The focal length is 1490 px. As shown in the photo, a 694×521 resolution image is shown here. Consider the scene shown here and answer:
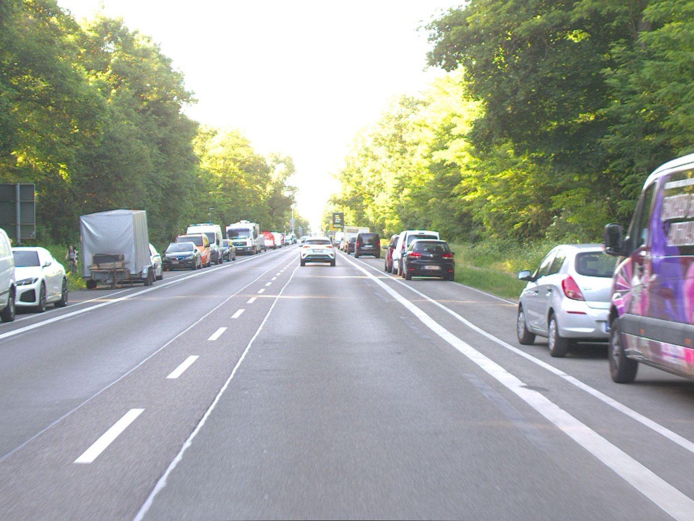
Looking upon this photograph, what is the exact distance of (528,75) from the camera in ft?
149

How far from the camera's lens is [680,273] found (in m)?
13.5

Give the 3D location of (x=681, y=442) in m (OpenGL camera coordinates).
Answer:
(2.55, -1.37, -11.33)

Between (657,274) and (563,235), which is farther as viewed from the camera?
(563,235)

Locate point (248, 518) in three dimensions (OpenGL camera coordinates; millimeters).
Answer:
(-539, -1395, -8108)

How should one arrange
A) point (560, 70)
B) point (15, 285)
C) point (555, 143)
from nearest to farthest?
point (15, 285)
point (560, 70)
point (555, 143)

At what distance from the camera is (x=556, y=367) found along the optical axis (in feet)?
58.5

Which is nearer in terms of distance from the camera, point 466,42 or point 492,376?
point 492,376

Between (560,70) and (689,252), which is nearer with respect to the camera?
(689,252)

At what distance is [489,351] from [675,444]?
927cm

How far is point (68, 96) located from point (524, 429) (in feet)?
161

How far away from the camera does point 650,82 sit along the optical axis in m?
41.4

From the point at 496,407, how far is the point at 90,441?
163 inches

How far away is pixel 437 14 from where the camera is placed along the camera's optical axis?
49802 millimetres

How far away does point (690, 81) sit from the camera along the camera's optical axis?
41453 mm

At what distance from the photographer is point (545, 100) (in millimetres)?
50576

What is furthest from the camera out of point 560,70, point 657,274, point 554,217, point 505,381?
point 554,217

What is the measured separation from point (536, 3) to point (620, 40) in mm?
2798

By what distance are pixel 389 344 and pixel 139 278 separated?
28278 mm

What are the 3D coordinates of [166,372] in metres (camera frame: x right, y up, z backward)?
(-2.02, -1.24, -16.62)

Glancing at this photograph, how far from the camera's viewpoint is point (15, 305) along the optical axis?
28251 mm

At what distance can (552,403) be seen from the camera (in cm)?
1388

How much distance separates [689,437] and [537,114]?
36.3m
